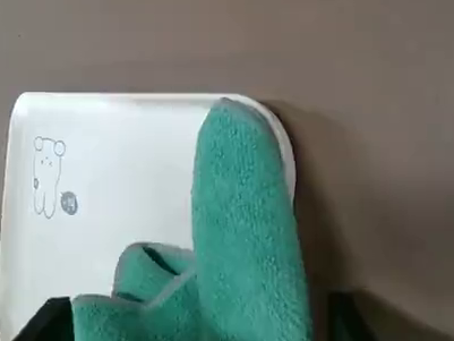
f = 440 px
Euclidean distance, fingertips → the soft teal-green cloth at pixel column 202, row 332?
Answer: 1.6 centimeters.
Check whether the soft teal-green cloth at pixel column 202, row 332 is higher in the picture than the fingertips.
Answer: No.
